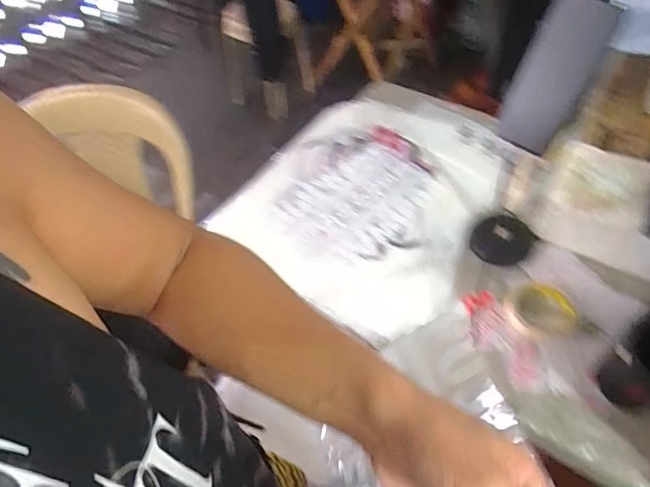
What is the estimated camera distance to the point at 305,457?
0.835m

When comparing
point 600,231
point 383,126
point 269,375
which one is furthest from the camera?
point 383,126

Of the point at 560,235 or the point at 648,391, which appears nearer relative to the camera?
the point at 648,391

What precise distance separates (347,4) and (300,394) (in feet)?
7.822

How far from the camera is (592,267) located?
2.231 feet

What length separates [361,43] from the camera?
225.2 centimetres

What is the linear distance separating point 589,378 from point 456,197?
1.227ft

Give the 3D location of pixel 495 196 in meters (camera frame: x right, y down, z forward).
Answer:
(0.311, -0.086, 0.778)

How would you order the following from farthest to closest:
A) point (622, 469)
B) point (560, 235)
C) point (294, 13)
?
1. point (294, 13)
2. point (560, 235)
3. point (622, 469)

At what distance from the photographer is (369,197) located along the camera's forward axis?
2.641ft

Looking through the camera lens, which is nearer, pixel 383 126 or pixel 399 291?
pixel 399 291

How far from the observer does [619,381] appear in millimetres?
552

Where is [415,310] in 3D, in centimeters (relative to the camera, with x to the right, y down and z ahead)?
(14.6, 10.8, 69.4)

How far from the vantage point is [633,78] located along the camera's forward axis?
1.133 meters

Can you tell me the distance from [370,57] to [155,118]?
165.5cm

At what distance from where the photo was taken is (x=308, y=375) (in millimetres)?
289

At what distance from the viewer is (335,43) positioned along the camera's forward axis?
240.8 cm

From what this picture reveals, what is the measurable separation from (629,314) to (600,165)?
0.791 feet

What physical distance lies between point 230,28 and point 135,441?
7.475 ft

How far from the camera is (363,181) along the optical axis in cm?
83.8

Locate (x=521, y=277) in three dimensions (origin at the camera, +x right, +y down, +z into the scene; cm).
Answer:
(31.2, 5.4, 67.6)
